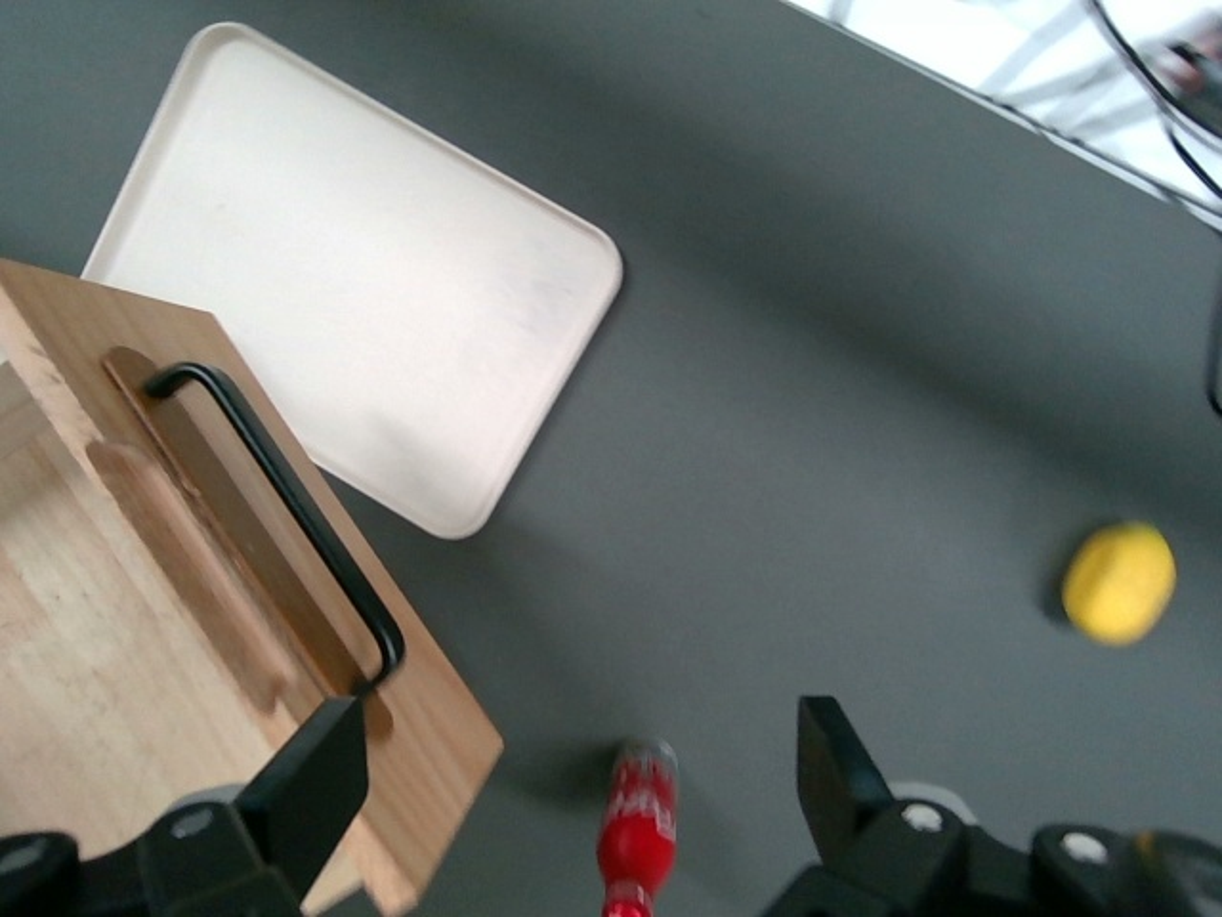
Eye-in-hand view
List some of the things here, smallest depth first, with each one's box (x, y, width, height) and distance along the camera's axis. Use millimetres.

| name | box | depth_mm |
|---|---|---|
| wooden box | [0, 262, 502, 651] | 366 |
| red bottle | [598, 741, 80, 176] | 464 |
| yellow lemon | [1062, 522, 114, 124] | 509 |
| white tray | [84, 23, 537, 516] | 578 |

